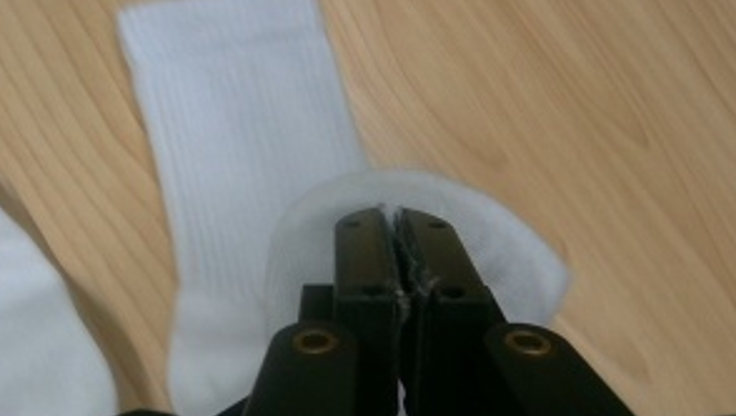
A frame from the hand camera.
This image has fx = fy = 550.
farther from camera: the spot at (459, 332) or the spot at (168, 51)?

spot at (168, 51)

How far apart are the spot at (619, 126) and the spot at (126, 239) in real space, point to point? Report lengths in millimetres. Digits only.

194

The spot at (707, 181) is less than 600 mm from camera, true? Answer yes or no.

yes

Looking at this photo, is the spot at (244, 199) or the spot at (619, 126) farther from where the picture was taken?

spot at (619, 126)

